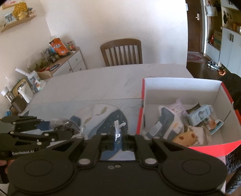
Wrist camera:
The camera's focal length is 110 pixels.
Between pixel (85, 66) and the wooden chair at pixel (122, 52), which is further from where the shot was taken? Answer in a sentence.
Pixel (85, 66) is farther.
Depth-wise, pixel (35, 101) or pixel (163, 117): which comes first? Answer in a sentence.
That would be pixel (163, 117).
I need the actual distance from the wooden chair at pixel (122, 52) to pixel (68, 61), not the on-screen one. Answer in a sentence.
The distance is about 61 centimeters.
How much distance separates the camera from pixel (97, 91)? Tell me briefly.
Depth: 52 centimeters.
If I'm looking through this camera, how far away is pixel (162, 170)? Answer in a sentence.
That's 5 centimeters.
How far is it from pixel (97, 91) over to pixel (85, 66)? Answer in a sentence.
It's about 102 centimeters.
